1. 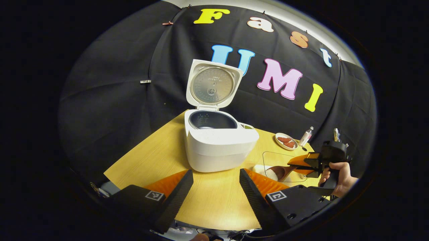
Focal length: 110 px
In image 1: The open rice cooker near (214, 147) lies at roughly 0.268m from the camera.
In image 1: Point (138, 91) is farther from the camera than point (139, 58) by 0.163m.
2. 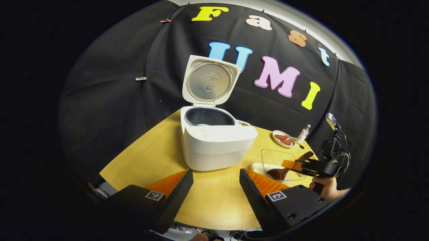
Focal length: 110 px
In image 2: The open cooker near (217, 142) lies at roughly 0.259m from the camera.
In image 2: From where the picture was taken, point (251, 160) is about 0.451m away.
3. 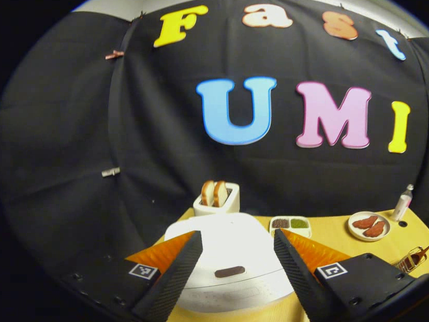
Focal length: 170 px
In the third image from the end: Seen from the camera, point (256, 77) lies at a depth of 0.700m.
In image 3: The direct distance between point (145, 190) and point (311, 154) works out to 0.850m.
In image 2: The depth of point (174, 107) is 0.894m.
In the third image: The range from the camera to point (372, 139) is 0.474m.
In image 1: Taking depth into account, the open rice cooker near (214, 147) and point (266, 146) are 0.468m apart.
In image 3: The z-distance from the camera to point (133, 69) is 0.684m.
